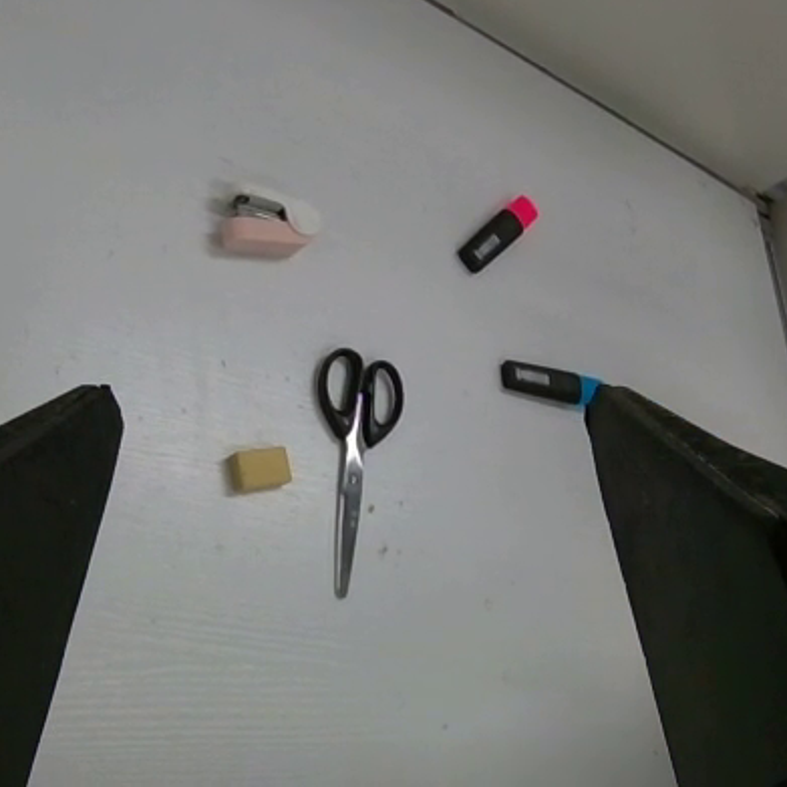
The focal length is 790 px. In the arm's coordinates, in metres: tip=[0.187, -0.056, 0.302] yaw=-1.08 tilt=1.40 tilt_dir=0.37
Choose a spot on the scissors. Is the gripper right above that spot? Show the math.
Scissors: pixel (353, 419)
Spot straight below the gripper: (24, 592)
Error right in the image ≈ 0.179 m
Error up in the image ≈ 0.120 m
Image right, in the arm's axes = (cos(yaw), sin(yaw)) = (cos(-1.08), sin(-1.08)) = (0.471, -0.882)
Image up, in the arm's axes = (-sin(yaw), cos(yaw)) = (0.882, 0.471)
Move = error right · image right + error up · image up = 0.179 · (0.471, -0.882) + 0.120 · (0.882, 0.471) = (0.190, -0.101) m
Goal = tip + move = (0.187, -0.056) + (0.190, -0.101) = (0.377, -0.157) m
Length of the move = √(0.190² + (-0.101)²) = 0.215 m
Lined up (within 0.02 m)? 0.215 ≥ 0.02, so no
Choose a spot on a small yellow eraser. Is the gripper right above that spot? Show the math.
Small yellow eraser: pixel (260, 469)
Spot straight below the gripper: (24, 592)
Error right in the image ≈ 0.113 m
Error up in the image ≈ 0.076 m
Image right, in the arm's axes = (cos(yaw), sin(yaw)) = (cos(-1.08), sin(-1.08)) = (0.471, -0.882)
Image up, in the arm's axes = (-sin(yaw), cos(yaw)) = (0.882, 0.471)
Move = error right · image right + error up · image up = 0.113 · (0.471, -0.882) + 0.076 · (0.882, 0.471) = (0.120, -0.064) m
Goal = tip + move = (0.187, -0.056) + (0.120, -0.064) = (0.307, -0.120) m
Length of the move = √(0.120² + (-0.064)²) = 0.136 m
Lined up (within 0.02 m)? 0.136 ≥ 0.02, so no
